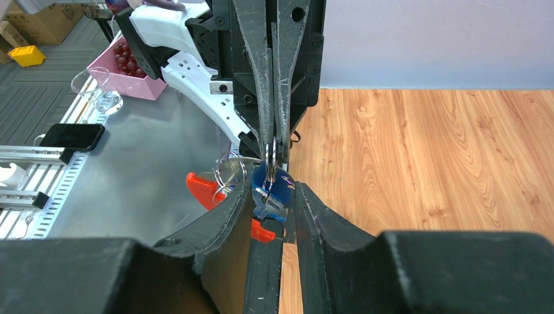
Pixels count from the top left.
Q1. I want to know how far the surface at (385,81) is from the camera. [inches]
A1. About 29.1in.

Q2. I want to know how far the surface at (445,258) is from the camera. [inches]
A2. About 1.3in.

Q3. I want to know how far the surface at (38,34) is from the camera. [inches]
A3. About 89.9in.

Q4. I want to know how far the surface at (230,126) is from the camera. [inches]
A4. About 18.4in.

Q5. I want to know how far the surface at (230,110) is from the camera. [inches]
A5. About 18.7in.

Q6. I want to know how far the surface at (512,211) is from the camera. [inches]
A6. About 20.0in.

